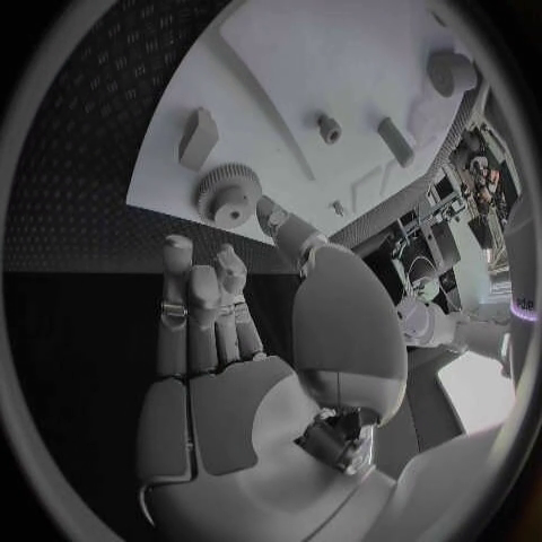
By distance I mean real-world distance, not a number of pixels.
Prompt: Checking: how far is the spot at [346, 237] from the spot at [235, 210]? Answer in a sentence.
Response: The actual distance between the spot at [346, 237] and the spot at [235, 210] is close to 45.7 cm.

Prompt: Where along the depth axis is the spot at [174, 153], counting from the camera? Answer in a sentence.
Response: The distance from the camera to the spot at [174, 153] is 8.0 cm.

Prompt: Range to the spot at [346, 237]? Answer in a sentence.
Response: The camera is separated from the spot at [346, 237] by 46.8 cm.

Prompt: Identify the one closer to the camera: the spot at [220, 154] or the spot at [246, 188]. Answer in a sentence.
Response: Between the spot at [220, 154] and the spot at [246, 188], the one closer to the camera is the spot at [220, 154].

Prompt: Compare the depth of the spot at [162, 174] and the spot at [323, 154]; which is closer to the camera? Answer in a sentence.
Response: Comparing the spot at [162, 174] and the spot at [323, 154], the smaller distance from the camera belongs to the spot at [162, 174].

